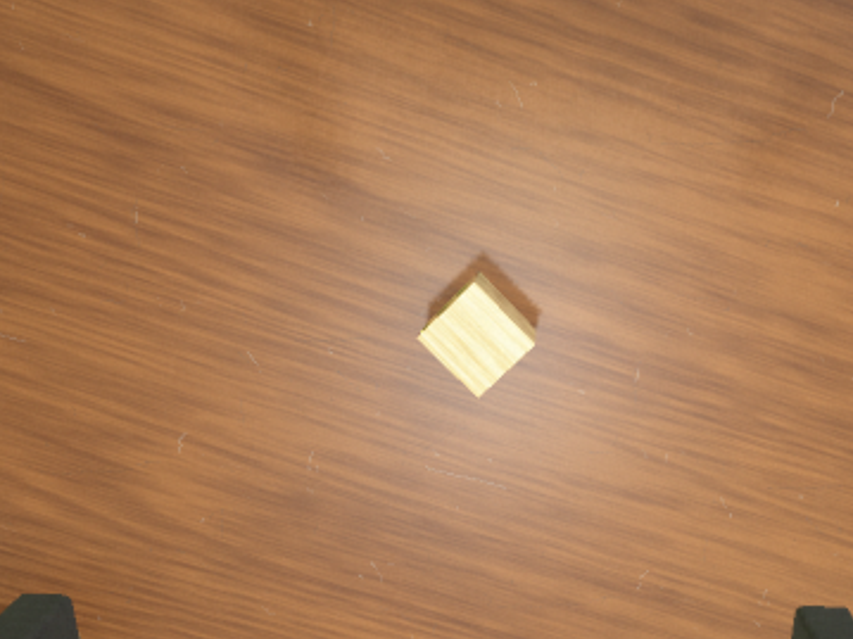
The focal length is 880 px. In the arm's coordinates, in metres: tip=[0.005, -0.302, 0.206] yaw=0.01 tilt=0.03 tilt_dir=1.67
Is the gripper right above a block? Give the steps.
Block: pixel (478, 333)
Going straight down, the gripper lands at: (495, 361)
Error right in the picture ≈ -0.005 m
Error up in the picture ≈ 0.009 m
Picture right, in the arm's axes = (cos(yaw), sin(yaw)) = (cos(0.01), sin(0.01)) = (1.000, 0.010)
Picture up, in the arm's axes = (-sin(yaw), cos(yaw)) = (-0.010, 1.000)
Move = error right * picture right + error up * picture up = -0.005 * (1.000, 0.010) + 0.009 * (-0.010, 1.000) = (-0.005, 0.009) m
Target = tip + move = (0.005, -0.302) + (-0.005, 0.009) = (0.000, -0.293) m
Length of the move = sqrt((-0.005)^2 + 0.009^2) = 0.010 m
Lined up (within 0.02 m)? 0.010 < 0.02, so yes
